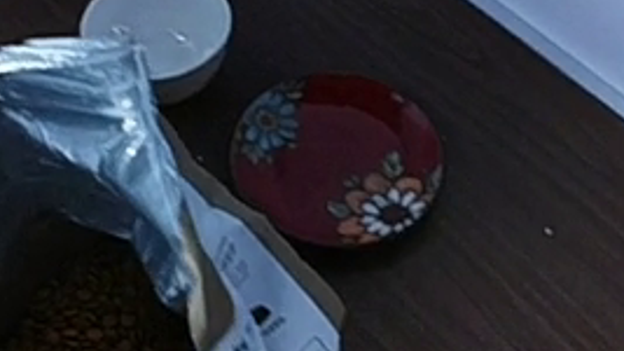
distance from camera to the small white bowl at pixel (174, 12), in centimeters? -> 62.0 cm
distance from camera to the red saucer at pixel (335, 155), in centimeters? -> 59.1 cm
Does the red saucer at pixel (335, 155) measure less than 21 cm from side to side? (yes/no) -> yes
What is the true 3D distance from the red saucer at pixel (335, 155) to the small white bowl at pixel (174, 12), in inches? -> 7.0 in
